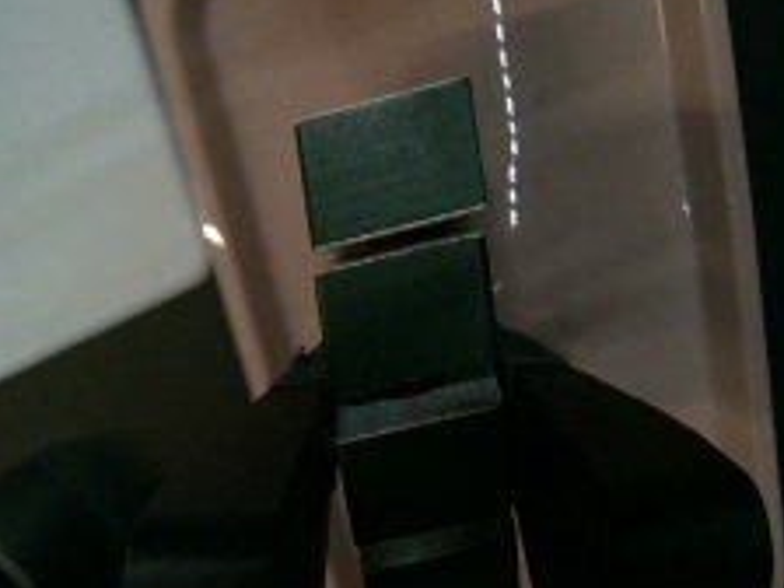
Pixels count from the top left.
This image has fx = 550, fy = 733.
<question>Find the distance between the pink tray at column 635, row 197 and the sushi roll at column 393, row 180. In centimetres, please.</question>
<answer>10.6 cm</answer>
<question>How long do you think the sushi roll is, in centimetres?</question>
<answer>3.2 cm</answer>
<question>From the camera, how far is the sushi roll, in centimetres?</question>
<answer>9.8 cm</answer>
